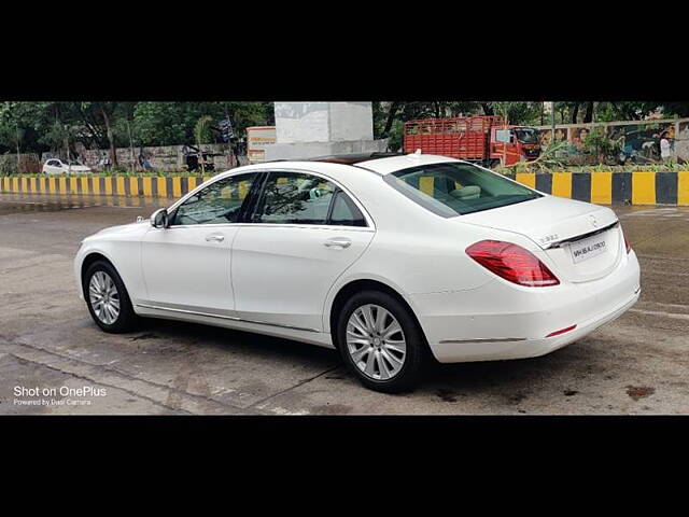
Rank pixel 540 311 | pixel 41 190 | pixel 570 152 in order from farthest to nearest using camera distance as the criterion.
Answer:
pixel 41 190 > pixel 570 152 > pixel 540 311

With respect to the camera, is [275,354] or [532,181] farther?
[532,181]

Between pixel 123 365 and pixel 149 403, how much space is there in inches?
36.6

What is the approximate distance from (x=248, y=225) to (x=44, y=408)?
70.7 inches

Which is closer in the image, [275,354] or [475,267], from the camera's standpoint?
[475,267]

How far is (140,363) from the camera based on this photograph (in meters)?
5.74

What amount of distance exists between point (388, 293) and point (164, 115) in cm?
2785

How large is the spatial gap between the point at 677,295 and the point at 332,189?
348 centimetres

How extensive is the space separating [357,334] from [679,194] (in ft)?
31.0

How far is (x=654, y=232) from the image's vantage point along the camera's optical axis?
1005 centimetres

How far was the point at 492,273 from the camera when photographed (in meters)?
4.30

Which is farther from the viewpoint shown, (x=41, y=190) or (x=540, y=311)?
(x=41, y=190)

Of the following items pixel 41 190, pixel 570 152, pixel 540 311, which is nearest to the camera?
pixel 540 311

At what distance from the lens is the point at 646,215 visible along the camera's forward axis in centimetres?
1154

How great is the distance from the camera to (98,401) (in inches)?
195

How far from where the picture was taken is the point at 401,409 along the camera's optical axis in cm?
450

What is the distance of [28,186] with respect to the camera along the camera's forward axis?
94.5 feet

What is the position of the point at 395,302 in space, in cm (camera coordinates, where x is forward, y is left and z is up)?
(461, -30, -26)

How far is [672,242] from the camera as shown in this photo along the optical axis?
30.2 ft

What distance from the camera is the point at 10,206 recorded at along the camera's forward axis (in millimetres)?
21031

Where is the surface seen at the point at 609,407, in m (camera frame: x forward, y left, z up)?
(4.36, -1.49, -0.84)

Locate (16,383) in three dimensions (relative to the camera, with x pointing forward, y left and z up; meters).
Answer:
(5.36, 2.26, -0.86)

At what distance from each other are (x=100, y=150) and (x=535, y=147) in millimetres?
22995
